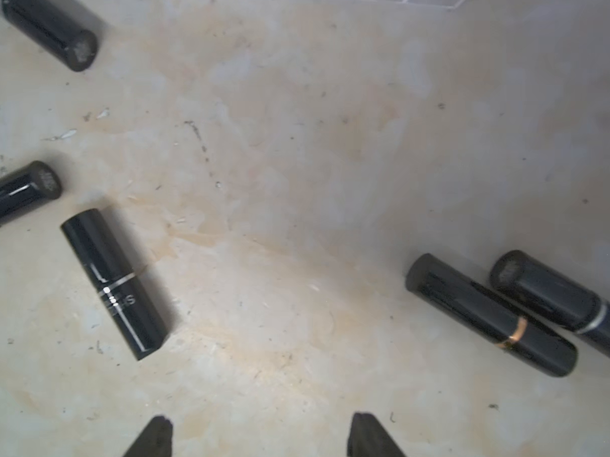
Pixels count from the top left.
The breadth of the black tube @ (491,315) is about 19 mm.
The camera's distance to the black tube @ (491,315) comes out to 153 mm.
